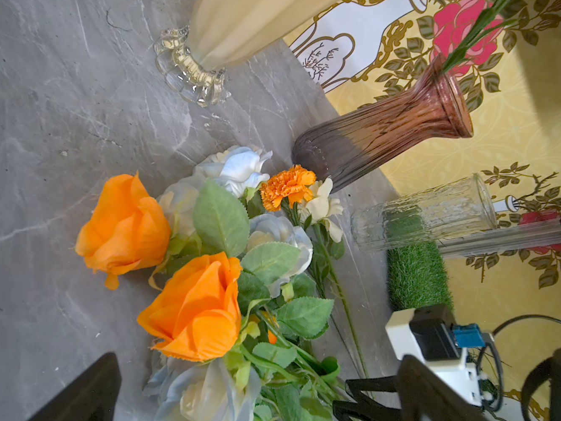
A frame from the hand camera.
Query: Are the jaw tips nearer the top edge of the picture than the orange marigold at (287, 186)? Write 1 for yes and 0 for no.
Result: 0.
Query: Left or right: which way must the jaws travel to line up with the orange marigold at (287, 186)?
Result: It's right for the orange marigold at (287, 186).
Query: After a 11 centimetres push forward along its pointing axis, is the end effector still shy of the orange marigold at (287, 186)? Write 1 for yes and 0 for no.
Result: 1
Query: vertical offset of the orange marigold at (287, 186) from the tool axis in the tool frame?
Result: The gripper should go 4.5 centimetres down.
